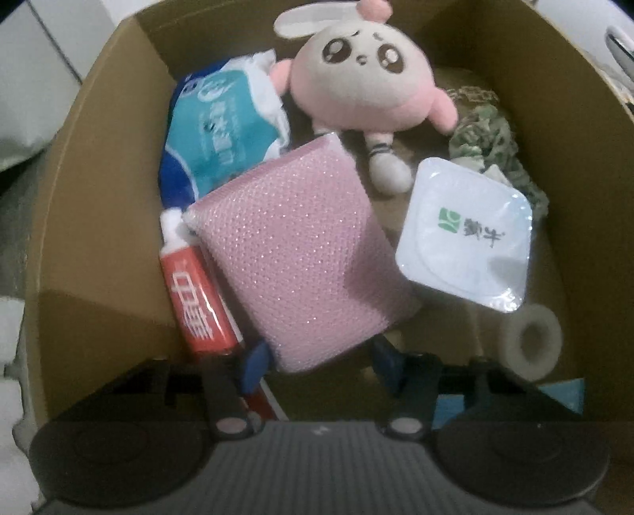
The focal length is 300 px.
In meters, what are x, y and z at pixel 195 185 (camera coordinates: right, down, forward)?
(-0.069, -0.048, 0.153)

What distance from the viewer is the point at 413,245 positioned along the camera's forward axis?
111mm

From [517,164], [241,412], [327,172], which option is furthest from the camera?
[517,164]

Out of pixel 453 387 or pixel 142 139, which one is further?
pixel 142 139

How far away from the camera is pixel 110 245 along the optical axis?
0.10 metres

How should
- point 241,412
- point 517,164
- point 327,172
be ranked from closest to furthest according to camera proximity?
point 241,412, point 327,172, point 517,164

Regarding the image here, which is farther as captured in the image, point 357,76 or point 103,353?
point 357,76

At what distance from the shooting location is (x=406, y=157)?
189 millimetres

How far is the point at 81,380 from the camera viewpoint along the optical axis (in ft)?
0.23

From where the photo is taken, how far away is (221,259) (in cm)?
12.9

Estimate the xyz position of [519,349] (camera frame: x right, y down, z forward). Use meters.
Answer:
(0.120, 0.047, 0.144)

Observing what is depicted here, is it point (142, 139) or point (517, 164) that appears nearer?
point (142, 139)

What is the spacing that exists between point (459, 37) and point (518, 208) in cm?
19.9

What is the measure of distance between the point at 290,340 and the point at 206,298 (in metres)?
0.05

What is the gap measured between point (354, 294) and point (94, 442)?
0.387ft

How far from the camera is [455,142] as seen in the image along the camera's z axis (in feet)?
0.57

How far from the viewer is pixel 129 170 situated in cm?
12.2

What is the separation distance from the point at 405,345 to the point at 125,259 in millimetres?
148

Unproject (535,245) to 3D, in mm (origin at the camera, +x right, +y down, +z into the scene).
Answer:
(148, -17, 162)

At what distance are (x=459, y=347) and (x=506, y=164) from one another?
4.88 inches

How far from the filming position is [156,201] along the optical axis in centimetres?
14.5

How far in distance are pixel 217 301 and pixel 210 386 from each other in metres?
0.07

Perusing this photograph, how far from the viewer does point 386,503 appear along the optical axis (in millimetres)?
40
